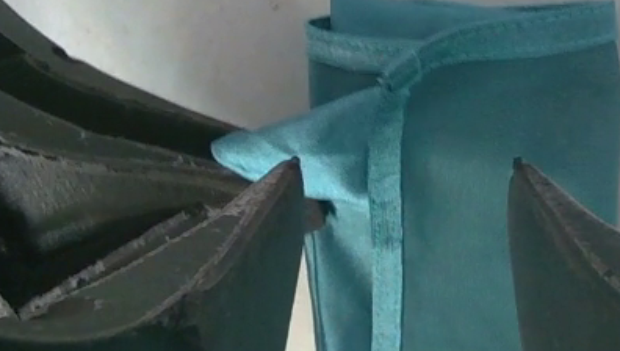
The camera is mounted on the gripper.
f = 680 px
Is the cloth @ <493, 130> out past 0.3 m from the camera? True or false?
False
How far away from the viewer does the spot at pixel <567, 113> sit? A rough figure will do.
Approx. 0.16 m
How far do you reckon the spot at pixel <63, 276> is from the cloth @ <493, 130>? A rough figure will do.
Approx. 0.11 m
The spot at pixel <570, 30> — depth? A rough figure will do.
Approx. 0.15 m
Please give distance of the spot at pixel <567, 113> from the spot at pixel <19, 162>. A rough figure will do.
Approx. 0.13 m
